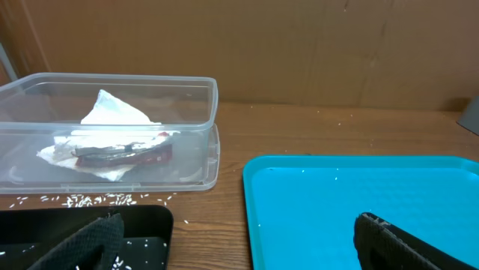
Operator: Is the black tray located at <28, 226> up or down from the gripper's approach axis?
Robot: You'd move down.
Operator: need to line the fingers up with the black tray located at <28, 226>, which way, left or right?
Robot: Pretty sure it's left.
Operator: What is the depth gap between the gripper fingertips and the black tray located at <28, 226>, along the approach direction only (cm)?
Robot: 11.2 cm ahead.
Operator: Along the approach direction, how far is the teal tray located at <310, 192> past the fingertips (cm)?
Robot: 20.8 cm more.
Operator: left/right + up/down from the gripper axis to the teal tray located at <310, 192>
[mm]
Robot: Move the gripper 100 mm right and 154 mm down.
